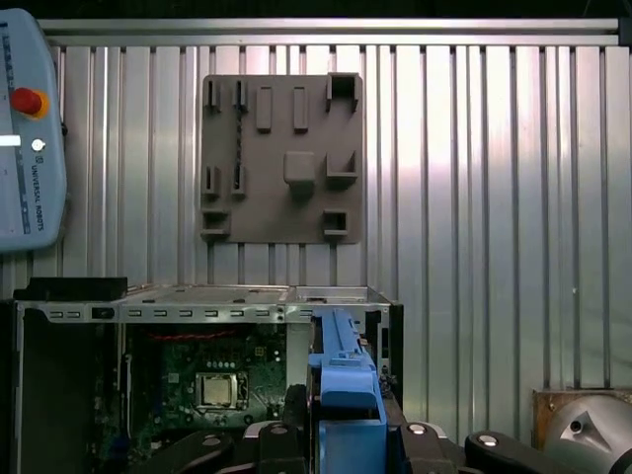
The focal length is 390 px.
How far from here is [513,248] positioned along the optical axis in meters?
0.508

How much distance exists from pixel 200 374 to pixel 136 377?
0.081m

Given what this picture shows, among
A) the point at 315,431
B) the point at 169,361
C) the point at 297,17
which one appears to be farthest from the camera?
the point at 297,17

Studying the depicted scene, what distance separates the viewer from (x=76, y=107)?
508mm

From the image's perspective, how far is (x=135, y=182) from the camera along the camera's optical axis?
19.90 inches

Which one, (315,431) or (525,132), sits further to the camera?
(525,132)

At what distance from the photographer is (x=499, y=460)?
0.100 meters

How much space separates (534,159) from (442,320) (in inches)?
9.60

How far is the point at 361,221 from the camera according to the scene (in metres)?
0.508

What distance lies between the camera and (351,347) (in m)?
0.172

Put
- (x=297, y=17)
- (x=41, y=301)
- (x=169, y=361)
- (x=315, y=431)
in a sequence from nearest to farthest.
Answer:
(x=315, y=431) < (x=41, y=301) < (x=169, y=361) < (x=297, y=17)

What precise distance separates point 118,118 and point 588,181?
0.622 meters

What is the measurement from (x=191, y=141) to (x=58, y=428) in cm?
35.8

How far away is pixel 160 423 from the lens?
485mm

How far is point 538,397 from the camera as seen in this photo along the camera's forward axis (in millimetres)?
498

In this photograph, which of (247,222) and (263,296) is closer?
(263,296)

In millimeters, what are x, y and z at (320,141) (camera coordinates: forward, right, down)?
(499, 7, -128)

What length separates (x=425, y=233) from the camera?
508mm

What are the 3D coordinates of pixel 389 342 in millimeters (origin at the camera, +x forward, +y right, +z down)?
(339, 65, 86)

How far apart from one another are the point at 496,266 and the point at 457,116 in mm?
203

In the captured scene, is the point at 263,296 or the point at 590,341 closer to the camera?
the point at 263,296

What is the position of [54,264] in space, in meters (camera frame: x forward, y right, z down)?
(0.501, -0.336, 0.028)

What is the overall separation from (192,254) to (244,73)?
246mm
